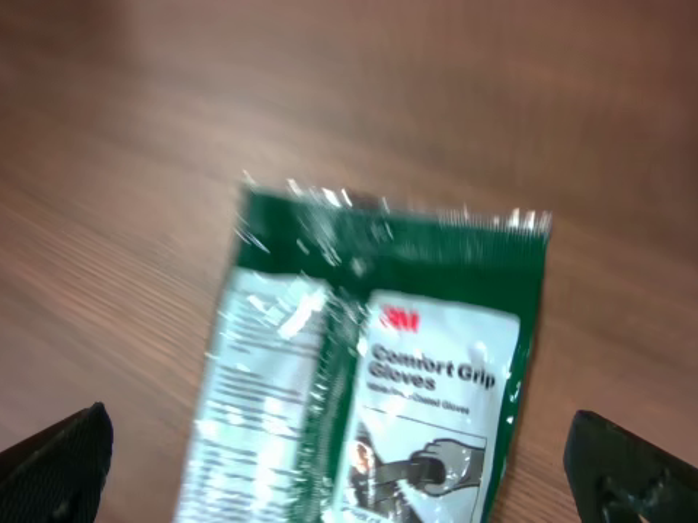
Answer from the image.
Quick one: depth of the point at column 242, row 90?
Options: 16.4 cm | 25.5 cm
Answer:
25.5 cm
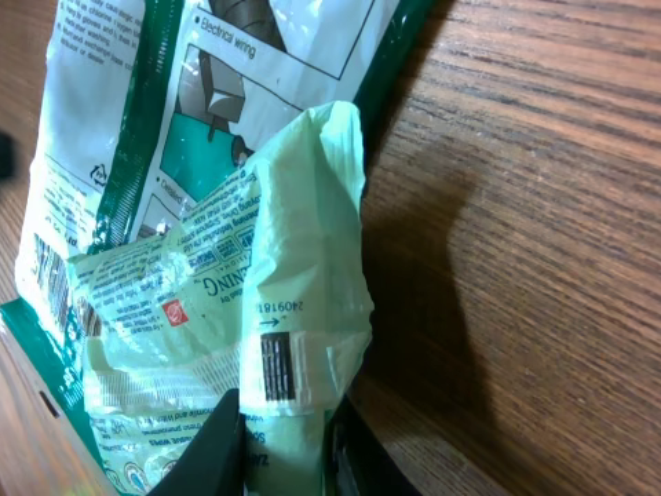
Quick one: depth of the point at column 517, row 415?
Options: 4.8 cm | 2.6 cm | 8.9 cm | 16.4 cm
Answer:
8.9 cm
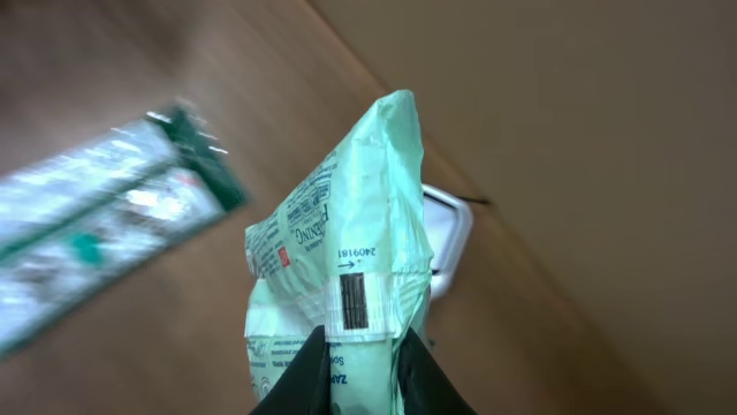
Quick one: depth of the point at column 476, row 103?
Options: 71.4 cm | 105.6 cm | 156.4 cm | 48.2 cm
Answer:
48.2 cm
